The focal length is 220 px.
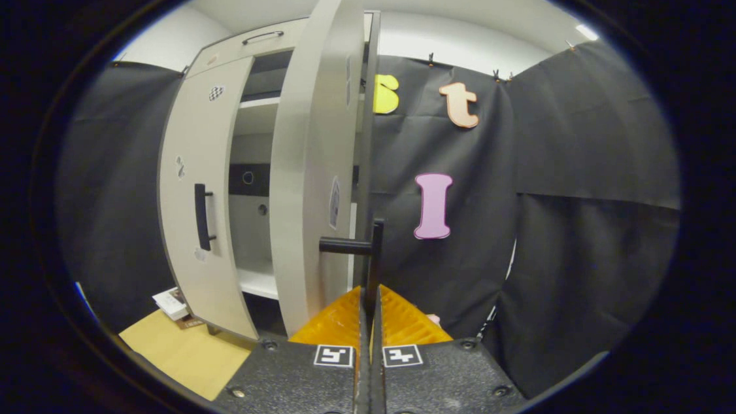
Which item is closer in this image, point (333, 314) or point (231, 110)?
point (333, 314)

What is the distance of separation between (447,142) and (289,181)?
92.8 centimetres

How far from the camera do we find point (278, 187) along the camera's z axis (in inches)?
3.36

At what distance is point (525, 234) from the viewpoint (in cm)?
78.7

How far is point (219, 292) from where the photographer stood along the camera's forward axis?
1.224 ft

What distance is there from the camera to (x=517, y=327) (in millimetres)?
680

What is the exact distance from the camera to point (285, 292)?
0.307 feet

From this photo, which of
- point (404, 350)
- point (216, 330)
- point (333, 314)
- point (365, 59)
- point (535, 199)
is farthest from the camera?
point (535, 199)

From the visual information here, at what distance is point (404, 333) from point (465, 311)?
1.19 meters

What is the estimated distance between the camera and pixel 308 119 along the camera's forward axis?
0.08m

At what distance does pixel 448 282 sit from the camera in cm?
94.0

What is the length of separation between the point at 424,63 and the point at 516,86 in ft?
1.73

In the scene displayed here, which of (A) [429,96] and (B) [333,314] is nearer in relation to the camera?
(B) [333,314]

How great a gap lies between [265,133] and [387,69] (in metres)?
0.70

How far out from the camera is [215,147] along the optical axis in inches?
12.50

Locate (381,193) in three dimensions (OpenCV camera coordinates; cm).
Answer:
(5.8, -6.3, 89.2)

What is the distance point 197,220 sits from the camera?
1.013ft

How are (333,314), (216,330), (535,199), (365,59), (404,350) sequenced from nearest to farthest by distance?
(404,350) < (333,314) < (365,59) < (216,330) < (535,199)

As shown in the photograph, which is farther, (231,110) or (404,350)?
(231,110)

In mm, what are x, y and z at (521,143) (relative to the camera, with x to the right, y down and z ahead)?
(761, -357, 789)

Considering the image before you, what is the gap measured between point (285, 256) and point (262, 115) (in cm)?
45.4

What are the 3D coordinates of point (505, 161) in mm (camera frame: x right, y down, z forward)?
(673, -250, 843)

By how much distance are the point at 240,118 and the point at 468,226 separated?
0.99 meters
